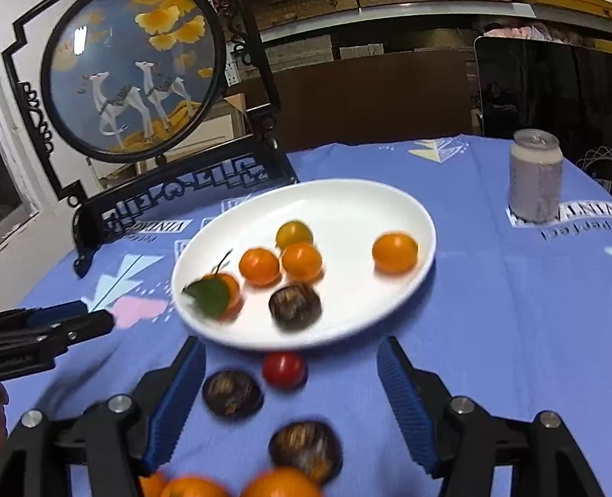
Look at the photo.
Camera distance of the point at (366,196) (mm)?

367

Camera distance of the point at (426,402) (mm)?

77

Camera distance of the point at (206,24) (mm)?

365

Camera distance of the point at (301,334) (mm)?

243

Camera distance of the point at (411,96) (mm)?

955

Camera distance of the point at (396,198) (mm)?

336

